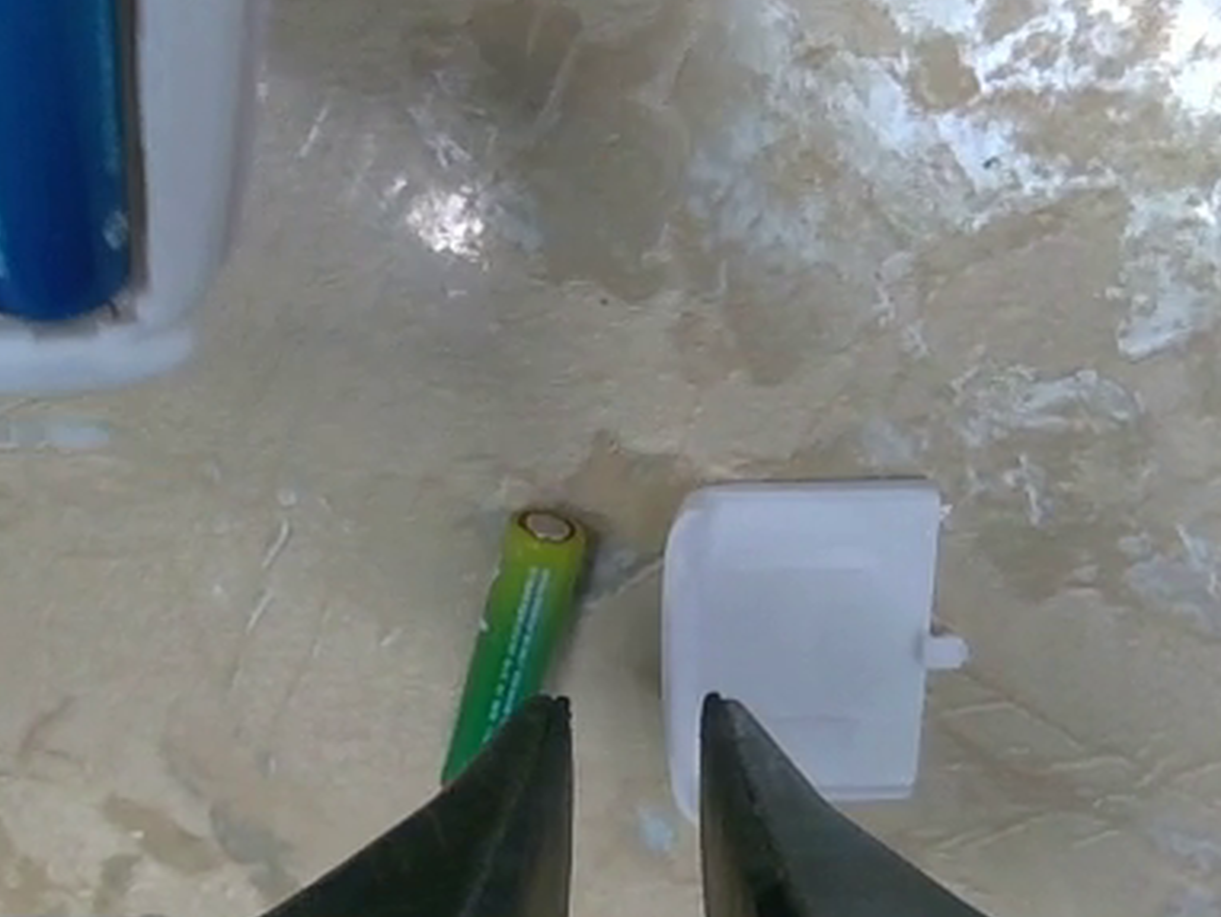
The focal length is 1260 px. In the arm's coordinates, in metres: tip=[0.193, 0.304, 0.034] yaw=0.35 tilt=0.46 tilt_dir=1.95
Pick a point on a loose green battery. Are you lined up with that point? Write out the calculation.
Loose green battery: pixel (513, 627)
Going straight down, the gripper lands at: (638, 638)
Gap right in the picture ~ -0.015 m
Gap up in the picture ~ 0.005 m
Picture right, in the arm's axes = (cos(yaw), sin(yaw)) = (cos(0.35), sin(0.35)) = (0.939, 0.343)
Picture up, in the arm's axes = (-sin(yaw), cos(yaw)) = (-0.343, 0.939)
Move = gap right * picture right + gap up * picture up = -0.015 * (0.939, 0.343) + 0.005 * (-0.343, 0.939) = (-0.016, 0.000) m
Goal = tip + move = (0.193, 0.304) + (-0.016, 0.000) = (0.177, 0.304) m
Distance to move = sqrt((-0.016)**2 + 0.000**2) = 0.016 m
Lined up (within 0.02 m)? 0.016 < 0.02, so yes
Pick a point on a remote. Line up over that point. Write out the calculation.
Remote: pixel (186, 142)
Going straight down, the gripper lands at: (638, 638)
Gap right in the picture ~ -0.022 m
Gap up in the picture ~ 0.071 m
Picture right, in the arm's axes = (cos(yaw), sin(yaw)) = (cos(0.35), sin(0.35)) = (0.939, 0.343)
Picture up, in the arm's axes = (-sin(yaw), cos(yaw)) = (-0.343, 0.939)
Move = gap right * picture right + gap up * picture up = -0.022 * (0.939, 0.343) + 0.071 * (-0.343, 0.939) = (-0.045, 0.059) m
Goal = tip + move = (0.193, 0.304) + (-0.045, 0.059) = (0.148, 0.363) m
Distance to move = sqrt((-0.045)**2 + 0.059**2) = 0.074 m
Lined up to begin with (within 0.02 m)? 0.074 >= 0.02, so no
